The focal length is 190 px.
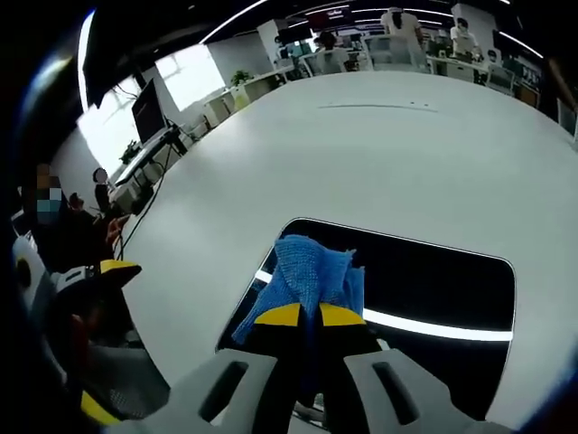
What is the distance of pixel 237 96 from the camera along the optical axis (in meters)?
3.003

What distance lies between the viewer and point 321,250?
12.3 centimetres

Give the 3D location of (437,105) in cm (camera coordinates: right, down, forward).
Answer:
(33.5, -27.6, 30.4)

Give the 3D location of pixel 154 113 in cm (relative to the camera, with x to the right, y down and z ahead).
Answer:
(-54.3, -40.0, 47.7)

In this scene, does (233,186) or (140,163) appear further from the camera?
(140,163)

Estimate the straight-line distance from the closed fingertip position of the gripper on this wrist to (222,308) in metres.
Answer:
0.095

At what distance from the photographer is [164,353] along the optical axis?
5.28 inches

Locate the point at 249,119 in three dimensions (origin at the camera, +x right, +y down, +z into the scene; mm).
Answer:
(-165, -335, 561)

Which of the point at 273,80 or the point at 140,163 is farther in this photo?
the point at 273,80

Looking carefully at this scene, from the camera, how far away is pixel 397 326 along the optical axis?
0.104 metres

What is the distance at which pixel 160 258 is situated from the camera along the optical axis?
0.787ft

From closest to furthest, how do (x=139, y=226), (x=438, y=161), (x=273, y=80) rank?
(x=438, y=161) < (x=139, y=226) < (x=273, y=80)

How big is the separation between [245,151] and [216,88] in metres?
4.850

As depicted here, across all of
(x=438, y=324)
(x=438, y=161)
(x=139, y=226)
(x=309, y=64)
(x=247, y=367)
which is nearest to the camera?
(x=247, y=367)

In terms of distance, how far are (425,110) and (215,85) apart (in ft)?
16.488

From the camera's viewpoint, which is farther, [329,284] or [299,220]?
[299,220]

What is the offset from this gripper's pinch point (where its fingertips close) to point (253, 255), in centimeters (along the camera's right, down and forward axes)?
(-5.8, -1.9, 6.2)

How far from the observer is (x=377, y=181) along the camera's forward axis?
0.203 meters

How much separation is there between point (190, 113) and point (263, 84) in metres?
1.908

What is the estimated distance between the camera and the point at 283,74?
2.874 m

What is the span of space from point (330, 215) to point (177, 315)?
20.7 centimetres

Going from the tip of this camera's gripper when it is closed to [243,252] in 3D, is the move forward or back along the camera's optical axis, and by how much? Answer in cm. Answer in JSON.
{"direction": "forward", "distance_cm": 6.8}

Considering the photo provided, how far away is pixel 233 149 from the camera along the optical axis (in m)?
0.405

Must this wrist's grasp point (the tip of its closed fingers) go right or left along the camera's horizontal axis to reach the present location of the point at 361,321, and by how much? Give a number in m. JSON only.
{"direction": "right", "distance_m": 0.021}

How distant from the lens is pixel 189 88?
312.7 cm

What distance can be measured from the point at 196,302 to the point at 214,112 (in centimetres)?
450.3

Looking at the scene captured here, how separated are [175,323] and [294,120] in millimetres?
451
